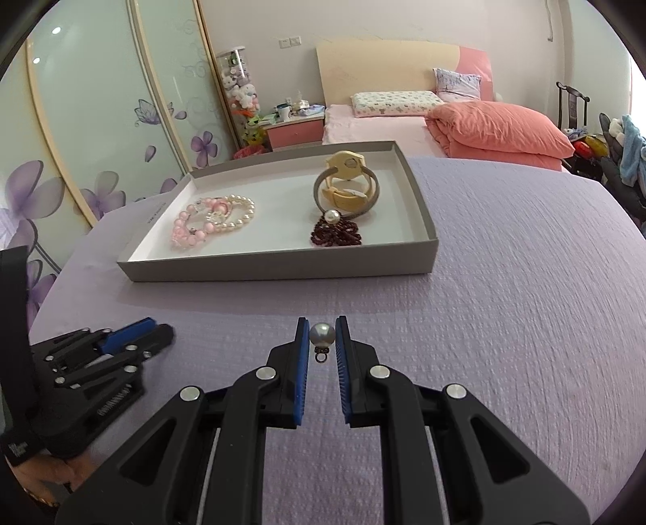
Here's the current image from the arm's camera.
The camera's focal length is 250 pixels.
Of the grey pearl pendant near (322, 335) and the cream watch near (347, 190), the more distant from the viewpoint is the cream watch.
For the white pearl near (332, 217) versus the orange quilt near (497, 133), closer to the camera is the white pearl.
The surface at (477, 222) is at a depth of 21.7 cm.
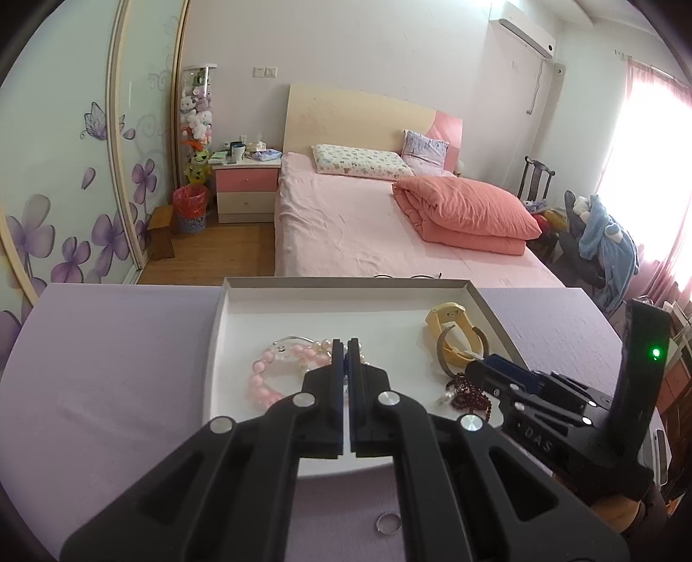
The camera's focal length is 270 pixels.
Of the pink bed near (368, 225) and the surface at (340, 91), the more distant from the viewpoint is the surface at (340, 91).
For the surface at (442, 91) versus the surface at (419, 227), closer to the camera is the surface at (419, 227).
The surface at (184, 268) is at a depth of 136.2 cm.
